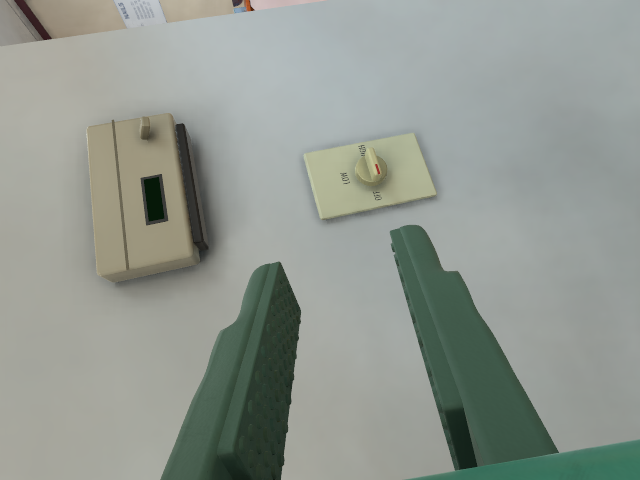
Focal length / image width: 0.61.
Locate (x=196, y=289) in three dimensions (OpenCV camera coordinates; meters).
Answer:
(-0.106, 0.043, 0.343)

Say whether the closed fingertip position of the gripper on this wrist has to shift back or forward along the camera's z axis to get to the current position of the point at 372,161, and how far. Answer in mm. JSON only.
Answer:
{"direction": "forward", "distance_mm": 214}

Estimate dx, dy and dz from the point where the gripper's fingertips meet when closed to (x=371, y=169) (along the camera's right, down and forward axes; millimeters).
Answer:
(39, -70, 216)

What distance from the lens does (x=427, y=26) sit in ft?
1.495

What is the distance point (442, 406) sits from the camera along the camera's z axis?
6.5cm

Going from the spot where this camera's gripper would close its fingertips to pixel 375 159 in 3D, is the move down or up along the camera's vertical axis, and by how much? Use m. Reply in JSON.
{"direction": "up", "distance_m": 0.079}

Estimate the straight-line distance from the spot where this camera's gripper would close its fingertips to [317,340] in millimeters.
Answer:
204

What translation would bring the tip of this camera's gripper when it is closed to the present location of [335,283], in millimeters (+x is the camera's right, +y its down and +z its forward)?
(6, 33, 205)

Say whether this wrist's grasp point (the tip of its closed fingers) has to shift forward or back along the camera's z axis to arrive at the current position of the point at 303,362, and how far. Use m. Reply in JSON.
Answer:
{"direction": "forward", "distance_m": 0.182}

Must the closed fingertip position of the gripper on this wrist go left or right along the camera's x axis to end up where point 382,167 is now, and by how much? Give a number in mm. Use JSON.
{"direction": "right", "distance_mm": 51}

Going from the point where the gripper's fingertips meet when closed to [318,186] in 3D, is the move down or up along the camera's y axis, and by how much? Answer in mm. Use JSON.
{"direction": "up", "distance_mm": 56}

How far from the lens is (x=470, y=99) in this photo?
0.425 m

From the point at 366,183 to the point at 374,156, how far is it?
2.6 centimetres

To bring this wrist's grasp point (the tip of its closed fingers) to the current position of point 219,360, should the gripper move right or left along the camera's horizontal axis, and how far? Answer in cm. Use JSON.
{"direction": "left", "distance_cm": 3.2}

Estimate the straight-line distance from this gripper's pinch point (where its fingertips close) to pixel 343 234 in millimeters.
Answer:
222

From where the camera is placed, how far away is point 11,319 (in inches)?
12.88

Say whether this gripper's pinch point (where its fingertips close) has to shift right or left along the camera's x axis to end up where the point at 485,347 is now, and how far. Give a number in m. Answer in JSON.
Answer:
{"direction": "right", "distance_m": 0.022}

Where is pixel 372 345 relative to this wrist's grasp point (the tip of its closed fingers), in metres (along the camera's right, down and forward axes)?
(0.036, 0.083, 0.189)

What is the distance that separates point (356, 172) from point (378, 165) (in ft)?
0.078

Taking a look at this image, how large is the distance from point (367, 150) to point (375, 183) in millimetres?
31
